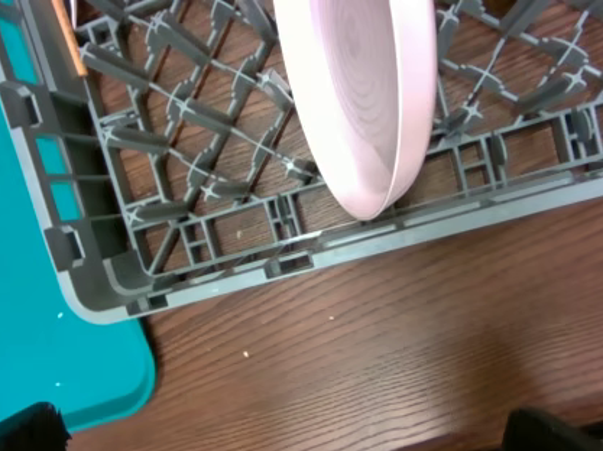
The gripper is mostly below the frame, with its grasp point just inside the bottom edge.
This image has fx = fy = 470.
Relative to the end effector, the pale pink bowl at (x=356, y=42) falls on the right.
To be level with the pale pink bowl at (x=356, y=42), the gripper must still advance 204 mm.
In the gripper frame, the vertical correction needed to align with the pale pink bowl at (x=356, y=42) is 72 mm up.
